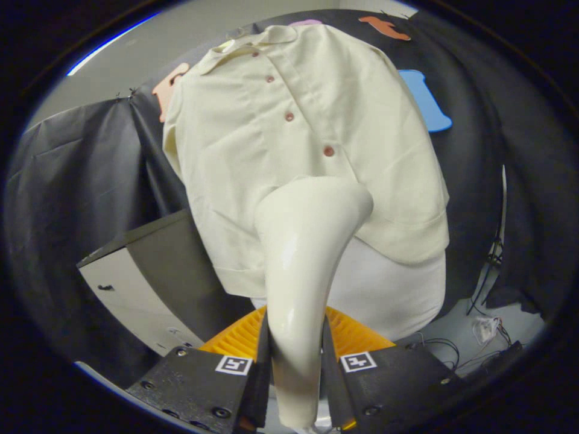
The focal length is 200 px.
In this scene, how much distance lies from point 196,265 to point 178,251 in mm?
48

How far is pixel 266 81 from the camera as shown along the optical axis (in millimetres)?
247

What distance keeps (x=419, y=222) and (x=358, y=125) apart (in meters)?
0.184

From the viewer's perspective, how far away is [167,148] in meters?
0.298

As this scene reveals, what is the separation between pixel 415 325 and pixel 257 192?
0.391 meters

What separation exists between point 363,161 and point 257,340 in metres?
0.266

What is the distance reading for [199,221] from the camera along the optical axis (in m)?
0.313

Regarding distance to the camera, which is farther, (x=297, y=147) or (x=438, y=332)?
(x=438, y=332)

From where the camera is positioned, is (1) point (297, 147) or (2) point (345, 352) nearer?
(2) point (345, 352)

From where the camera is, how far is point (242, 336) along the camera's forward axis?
0.298 ft

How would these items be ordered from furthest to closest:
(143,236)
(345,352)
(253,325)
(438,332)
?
(438,332) > (143,236) > (253,325) > (345,352)

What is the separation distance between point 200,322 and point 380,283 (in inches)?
12.39

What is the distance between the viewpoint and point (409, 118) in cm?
22.4

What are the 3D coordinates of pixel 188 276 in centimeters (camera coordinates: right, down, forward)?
(-17.3, 11.3, 29.1)

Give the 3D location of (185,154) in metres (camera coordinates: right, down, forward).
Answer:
(-0.182, -0.126, 0.295)

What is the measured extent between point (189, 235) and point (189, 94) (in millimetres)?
317

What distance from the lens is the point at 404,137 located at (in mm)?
232

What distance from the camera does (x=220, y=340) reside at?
0.083 meters

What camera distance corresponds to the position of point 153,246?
24.2cm

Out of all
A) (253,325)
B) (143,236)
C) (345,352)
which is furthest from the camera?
(143,236)

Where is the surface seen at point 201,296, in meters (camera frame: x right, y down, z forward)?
(-0.159, 0.161, 0.303)

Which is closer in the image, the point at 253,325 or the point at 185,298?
the point at 253,325

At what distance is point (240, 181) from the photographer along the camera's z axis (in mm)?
286
